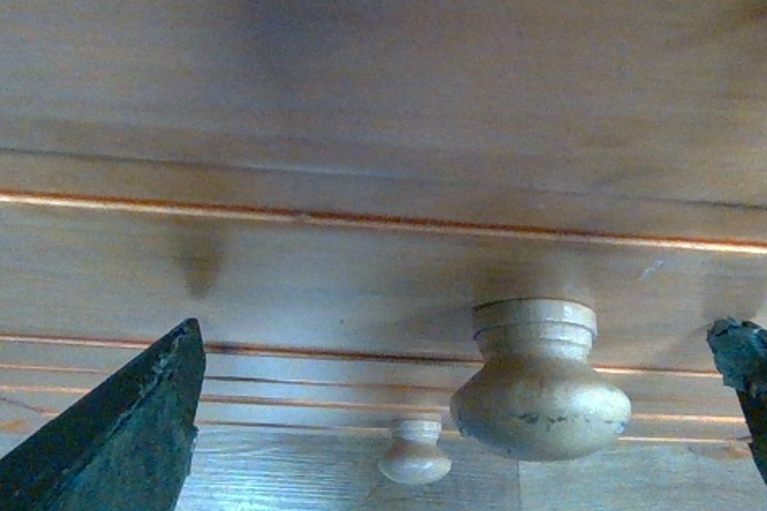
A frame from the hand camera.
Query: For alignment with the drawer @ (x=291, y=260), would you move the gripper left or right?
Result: Left
